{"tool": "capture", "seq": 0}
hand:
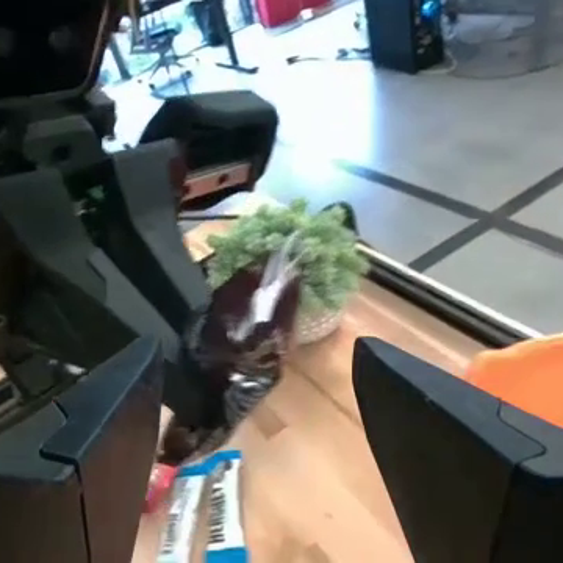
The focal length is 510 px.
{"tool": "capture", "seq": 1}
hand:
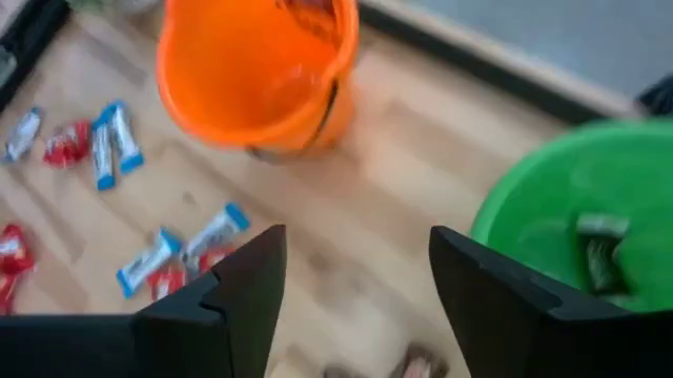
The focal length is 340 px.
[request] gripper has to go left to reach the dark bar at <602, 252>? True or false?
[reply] false
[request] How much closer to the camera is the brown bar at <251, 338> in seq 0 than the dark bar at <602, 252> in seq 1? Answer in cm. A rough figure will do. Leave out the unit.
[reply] 16
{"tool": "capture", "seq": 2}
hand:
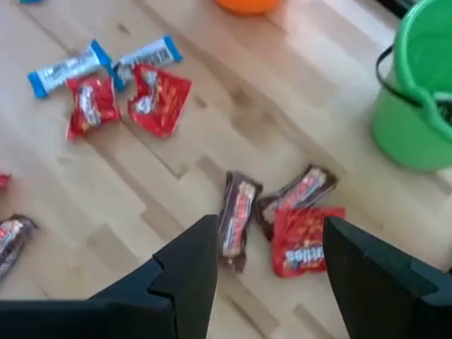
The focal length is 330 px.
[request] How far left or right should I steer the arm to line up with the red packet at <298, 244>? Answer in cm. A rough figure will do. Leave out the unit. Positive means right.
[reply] 4
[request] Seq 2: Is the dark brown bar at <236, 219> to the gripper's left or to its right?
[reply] left
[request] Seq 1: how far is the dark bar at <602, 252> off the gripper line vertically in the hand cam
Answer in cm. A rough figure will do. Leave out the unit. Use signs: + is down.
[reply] 9
